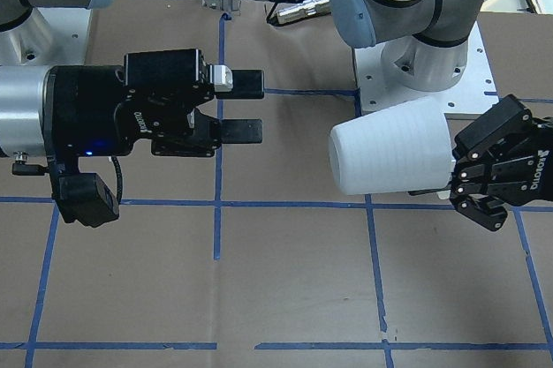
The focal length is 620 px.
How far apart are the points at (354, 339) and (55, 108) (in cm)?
53.4
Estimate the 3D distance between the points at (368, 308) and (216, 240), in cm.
25.0
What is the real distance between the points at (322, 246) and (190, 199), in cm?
22.2
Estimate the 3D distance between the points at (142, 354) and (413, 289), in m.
0.402
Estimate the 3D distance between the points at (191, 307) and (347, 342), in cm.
22.7
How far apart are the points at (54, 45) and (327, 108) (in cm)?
49.6
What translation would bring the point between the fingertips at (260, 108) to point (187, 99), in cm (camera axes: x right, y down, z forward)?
-5.6, 0.4, -4.9
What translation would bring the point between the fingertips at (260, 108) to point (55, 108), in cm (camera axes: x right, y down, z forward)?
-16.1, 0.9, -3.9
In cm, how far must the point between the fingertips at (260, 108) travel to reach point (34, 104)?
18.2
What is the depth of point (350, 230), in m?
0.953
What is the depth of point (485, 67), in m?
1.140
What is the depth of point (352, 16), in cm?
91.3
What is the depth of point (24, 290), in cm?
88.3
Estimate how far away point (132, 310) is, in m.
0.872
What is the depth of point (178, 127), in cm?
53.0
